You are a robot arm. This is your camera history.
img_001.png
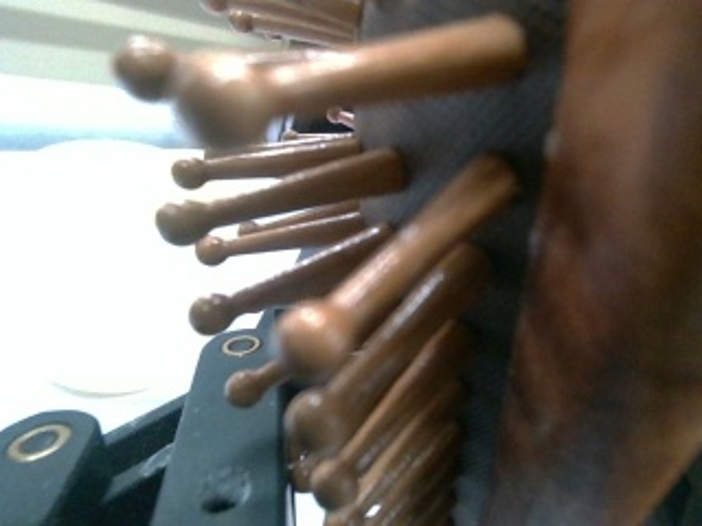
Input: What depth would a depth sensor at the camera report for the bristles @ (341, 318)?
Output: roughly 1.8 inches
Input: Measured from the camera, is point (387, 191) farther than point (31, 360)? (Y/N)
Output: N
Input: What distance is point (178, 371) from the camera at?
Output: roughly 10.5 inches
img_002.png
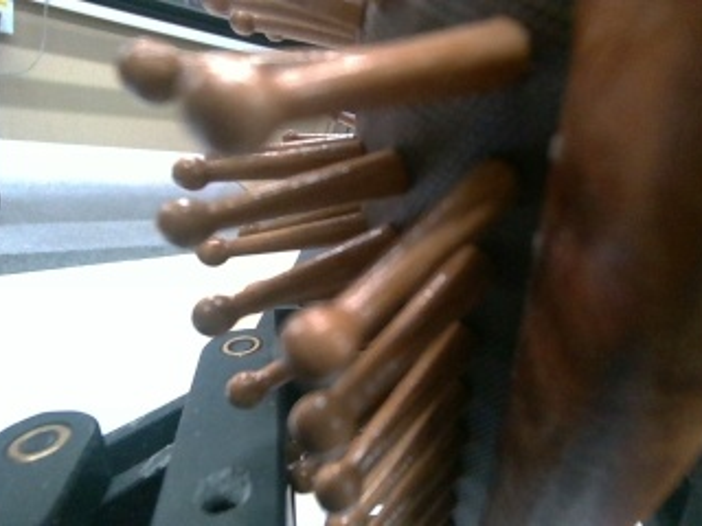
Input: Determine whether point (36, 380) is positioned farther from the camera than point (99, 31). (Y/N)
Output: N
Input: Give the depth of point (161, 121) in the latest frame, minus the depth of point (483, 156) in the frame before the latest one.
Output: 54.5 inches
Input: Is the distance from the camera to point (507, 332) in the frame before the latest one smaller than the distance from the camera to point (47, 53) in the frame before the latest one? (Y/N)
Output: Y
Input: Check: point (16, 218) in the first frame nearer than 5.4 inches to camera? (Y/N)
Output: N
